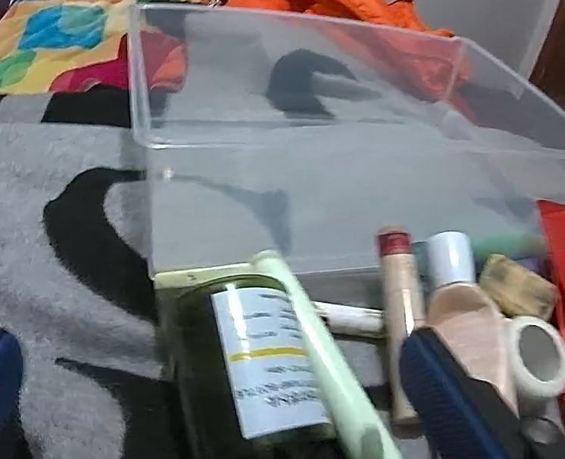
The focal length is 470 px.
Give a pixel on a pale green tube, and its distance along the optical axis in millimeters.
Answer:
(334, 387), 147 millimeters

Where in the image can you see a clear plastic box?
(365, 136)

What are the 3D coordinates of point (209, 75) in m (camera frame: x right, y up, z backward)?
(-0.046, 0.100, -0.289)

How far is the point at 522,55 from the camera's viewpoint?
89.06 inches

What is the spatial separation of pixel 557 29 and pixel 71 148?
2.563 m

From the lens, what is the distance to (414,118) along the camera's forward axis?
1.188 ft

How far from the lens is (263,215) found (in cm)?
17.9

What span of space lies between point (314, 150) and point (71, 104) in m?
0.208

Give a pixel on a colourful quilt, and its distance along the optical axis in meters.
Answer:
[90, 14], 0.620 meters

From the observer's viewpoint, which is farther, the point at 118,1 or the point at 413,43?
the point at 118,1

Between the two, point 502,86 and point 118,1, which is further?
point 118,1

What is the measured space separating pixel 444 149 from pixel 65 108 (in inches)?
9.49

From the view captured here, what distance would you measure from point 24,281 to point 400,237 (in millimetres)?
156

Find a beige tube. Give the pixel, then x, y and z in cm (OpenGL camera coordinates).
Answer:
[467,326], at (7.3, -3.8, -17.0)

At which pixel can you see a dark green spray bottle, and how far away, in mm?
[250, 372], 118 mm

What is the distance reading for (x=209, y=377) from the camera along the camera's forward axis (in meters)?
0.119

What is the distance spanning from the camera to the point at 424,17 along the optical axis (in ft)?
6.477

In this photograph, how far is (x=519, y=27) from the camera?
212.2 cm

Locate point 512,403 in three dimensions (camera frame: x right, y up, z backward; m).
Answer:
(0.086, -0.063, -0.149)

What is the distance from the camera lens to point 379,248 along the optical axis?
0.197 m

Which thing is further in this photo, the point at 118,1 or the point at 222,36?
the point at 118,1

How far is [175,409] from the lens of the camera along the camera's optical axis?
5.71 inches
